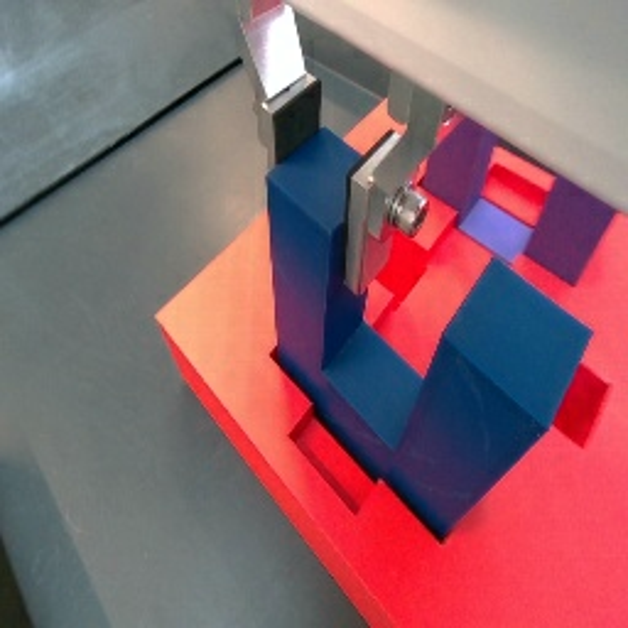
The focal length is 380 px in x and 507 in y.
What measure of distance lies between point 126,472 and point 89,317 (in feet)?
0.345

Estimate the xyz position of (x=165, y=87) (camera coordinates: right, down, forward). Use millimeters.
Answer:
(-150, -180, 403)

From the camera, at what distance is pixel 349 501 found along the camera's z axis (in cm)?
17.5

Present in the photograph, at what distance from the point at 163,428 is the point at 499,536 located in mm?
192

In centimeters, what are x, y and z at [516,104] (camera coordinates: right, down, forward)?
(3.5, -2.6, 6.3)

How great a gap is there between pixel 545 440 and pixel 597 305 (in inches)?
2.94

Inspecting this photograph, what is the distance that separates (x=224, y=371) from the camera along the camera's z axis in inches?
7.77

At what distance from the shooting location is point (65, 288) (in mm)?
301

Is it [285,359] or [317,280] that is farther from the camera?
[285,359]

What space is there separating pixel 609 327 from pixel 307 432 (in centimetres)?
16.2

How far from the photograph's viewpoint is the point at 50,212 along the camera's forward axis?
0.344 meters

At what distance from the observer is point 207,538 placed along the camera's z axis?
0.211 metres

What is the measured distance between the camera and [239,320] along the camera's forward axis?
212mm

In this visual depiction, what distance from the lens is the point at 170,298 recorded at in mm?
292

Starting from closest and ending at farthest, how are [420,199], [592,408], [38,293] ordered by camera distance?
[420,199], [592,408], [38,293]

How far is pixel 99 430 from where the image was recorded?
244mm

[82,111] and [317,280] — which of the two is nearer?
[317,280]

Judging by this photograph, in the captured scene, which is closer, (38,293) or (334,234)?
(334,234)

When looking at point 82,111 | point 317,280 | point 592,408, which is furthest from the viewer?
point 82,111

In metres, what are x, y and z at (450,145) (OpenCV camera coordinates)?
(0.085, -0.075, 0.226)

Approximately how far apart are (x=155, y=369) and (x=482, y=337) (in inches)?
8.66

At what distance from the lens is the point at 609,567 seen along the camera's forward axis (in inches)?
5.83

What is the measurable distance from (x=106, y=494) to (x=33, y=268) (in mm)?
176
